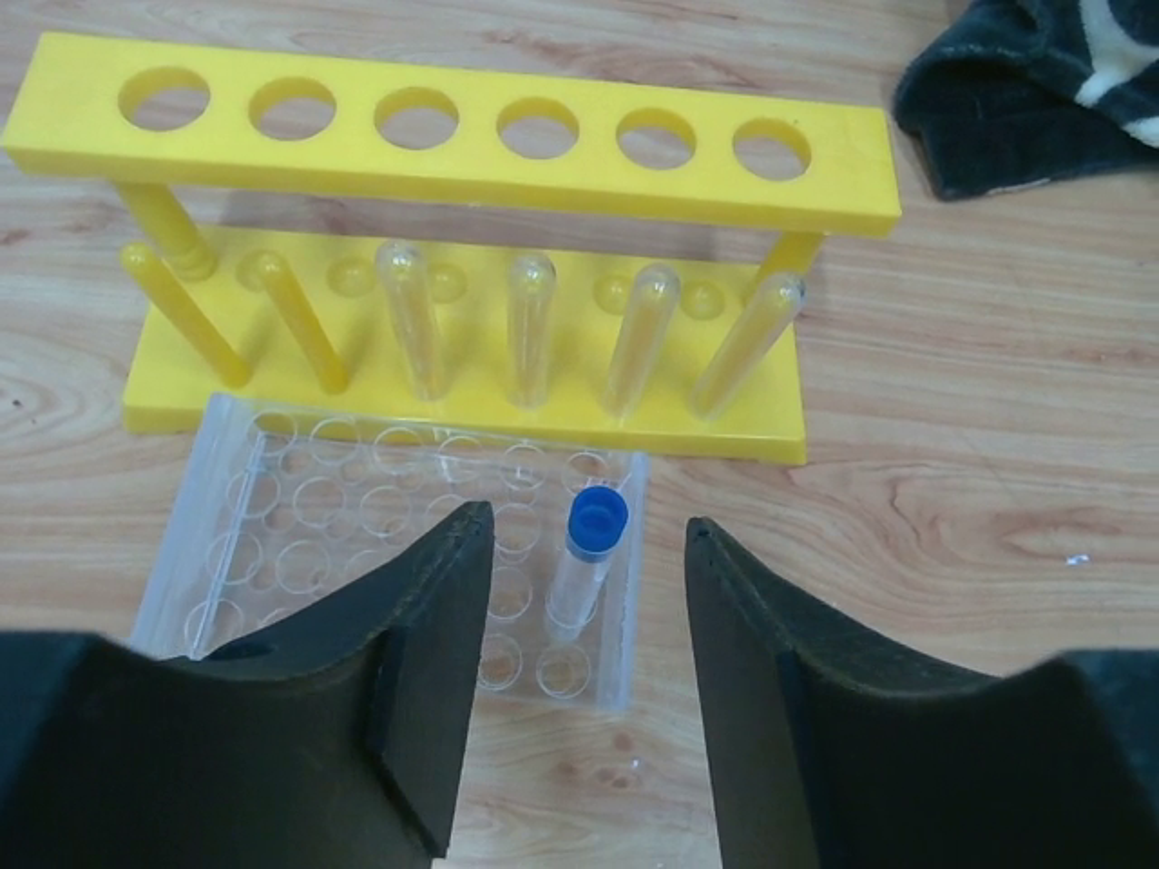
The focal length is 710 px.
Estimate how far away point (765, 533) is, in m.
0.248
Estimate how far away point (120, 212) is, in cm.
26.9
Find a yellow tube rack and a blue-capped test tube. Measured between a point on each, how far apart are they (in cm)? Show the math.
Yellow tube rack: pixel (86, 85), depth: about 17.7 cm
Blue-capped test tube: pixel (598, 520), depth: about 16.1 cm
Gap across the image: about 16.9 cm
Depth gap = 17.7 - 16.1 = 1.6 cm
Straight-line distance = sqrt(gap across the image^2 + depth gap^2) = sqrt(16.9^2 + 1.6^2) = 17.0 cm
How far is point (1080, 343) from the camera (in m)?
0.292
